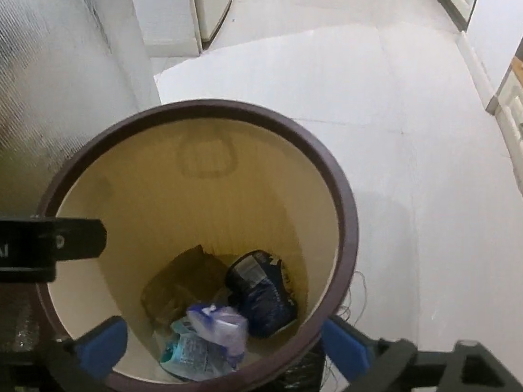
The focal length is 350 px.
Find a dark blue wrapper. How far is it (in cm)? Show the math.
Location: (263, 288)
Edges: (245, 254), (272, 335)
Size in pixels = √((272 − 245)² + (335 − 254)²) = 85 px
Actual size ≈ 10.9 cm
Depth = focal length × actual size / size in pixels = 350 × 10.9 / 85 = 44.9 cm
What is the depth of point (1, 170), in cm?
28.4
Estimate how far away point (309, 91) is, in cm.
102.6
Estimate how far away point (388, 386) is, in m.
0.066
